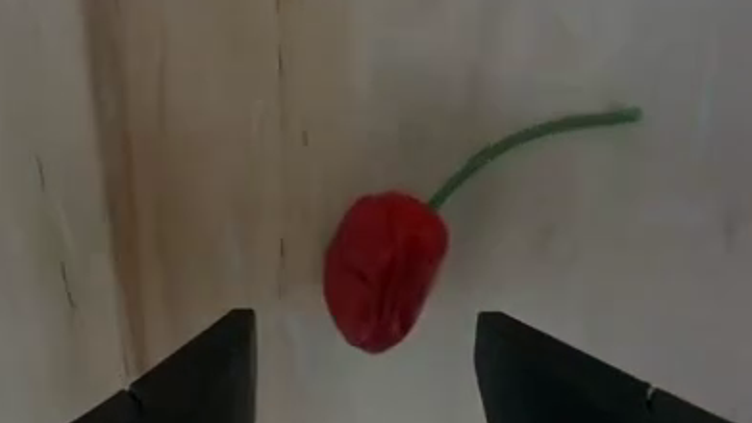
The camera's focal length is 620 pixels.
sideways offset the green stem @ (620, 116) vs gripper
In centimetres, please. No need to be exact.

5 cm right

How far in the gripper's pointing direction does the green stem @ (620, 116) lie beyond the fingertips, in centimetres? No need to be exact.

about 2 cm

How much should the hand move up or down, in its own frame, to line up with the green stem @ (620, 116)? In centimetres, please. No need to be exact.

4 cm up

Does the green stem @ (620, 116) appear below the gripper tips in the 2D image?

no

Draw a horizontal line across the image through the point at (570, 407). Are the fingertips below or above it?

above

